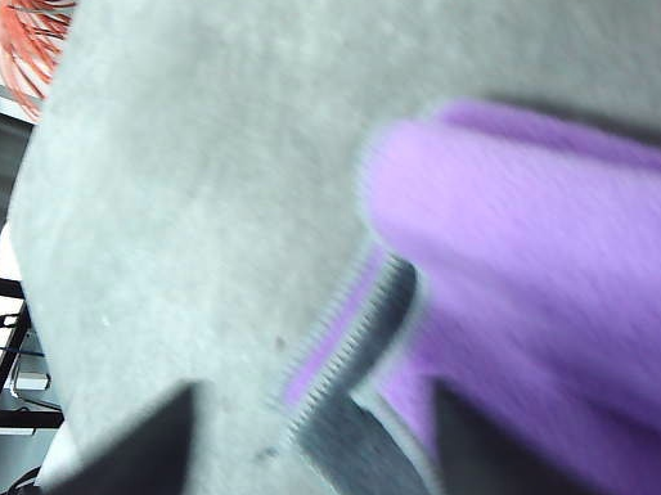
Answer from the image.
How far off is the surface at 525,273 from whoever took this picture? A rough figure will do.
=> Somewhere near 13 cm.
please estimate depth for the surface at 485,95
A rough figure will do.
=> About 18 cm from the camera.
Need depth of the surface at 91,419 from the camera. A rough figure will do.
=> The camera is 34 cm from the surface at 91,419.
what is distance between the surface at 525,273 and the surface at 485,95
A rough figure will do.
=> Roughly 7 cm.
